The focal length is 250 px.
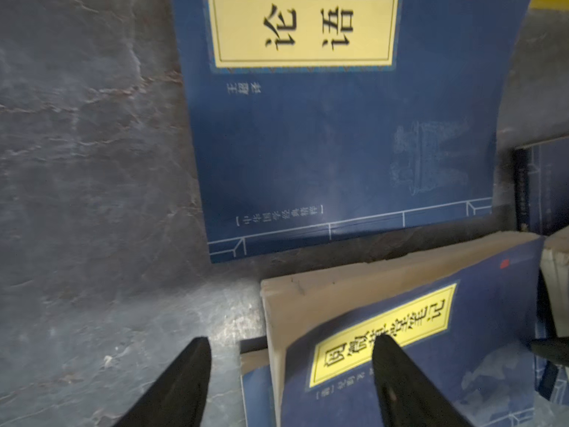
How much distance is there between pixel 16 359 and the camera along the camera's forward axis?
0.124 m

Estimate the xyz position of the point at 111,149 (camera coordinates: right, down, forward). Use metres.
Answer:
(-0.086, -0.030, 0.124)

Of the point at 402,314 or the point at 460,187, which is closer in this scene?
the point at 402,314

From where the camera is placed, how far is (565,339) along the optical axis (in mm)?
152

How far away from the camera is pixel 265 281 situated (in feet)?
0.476

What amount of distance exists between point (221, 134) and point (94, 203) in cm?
7.1

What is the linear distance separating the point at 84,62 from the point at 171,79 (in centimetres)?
3.8

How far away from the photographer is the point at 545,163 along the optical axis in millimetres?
173

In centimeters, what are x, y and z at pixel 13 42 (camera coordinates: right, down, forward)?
(-12.2, -7.2, 11.1)

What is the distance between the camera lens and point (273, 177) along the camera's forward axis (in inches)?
5.15

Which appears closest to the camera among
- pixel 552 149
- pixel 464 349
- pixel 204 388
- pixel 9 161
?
pixel 204 388

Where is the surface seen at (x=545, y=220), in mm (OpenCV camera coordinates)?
(190, 5, 180)

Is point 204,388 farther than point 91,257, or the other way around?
point 91,257

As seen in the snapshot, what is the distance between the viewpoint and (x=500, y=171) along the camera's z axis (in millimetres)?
180

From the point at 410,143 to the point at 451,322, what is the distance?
0.096 meters

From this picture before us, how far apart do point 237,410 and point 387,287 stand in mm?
114

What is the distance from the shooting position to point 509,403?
170 mm

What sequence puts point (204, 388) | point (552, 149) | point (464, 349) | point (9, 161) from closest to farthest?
point (204, 388) → point (9, 161) → point (464, 349) → point (552, 149)

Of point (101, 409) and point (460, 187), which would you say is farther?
point (460, 187)

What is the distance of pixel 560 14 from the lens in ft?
0.589

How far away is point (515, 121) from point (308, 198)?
17.0 centimetres

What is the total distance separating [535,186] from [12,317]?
0.319 m

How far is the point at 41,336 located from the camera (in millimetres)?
125
